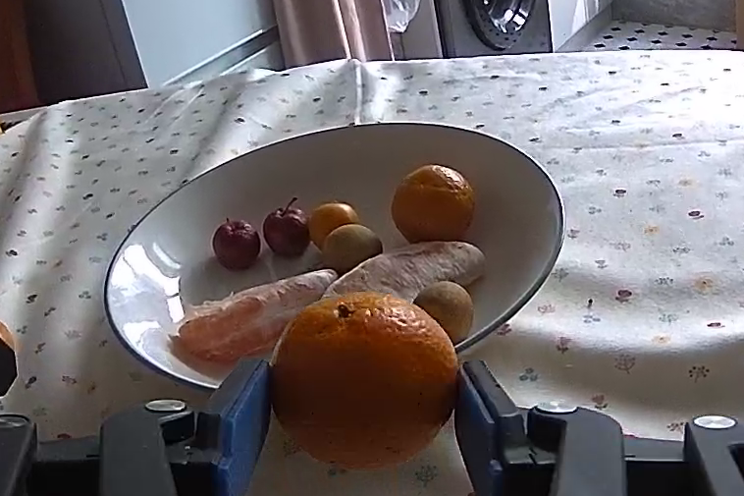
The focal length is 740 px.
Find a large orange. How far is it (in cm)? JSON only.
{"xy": [364, 372], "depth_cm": 13.1}
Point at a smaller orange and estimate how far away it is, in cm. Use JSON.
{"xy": [435, 199], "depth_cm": 33.4}
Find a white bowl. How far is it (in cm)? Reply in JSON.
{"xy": [162, 270], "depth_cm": 34.9}
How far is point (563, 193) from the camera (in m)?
0.383
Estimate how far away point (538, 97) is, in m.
0.496
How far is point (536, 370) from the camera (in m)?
0.273
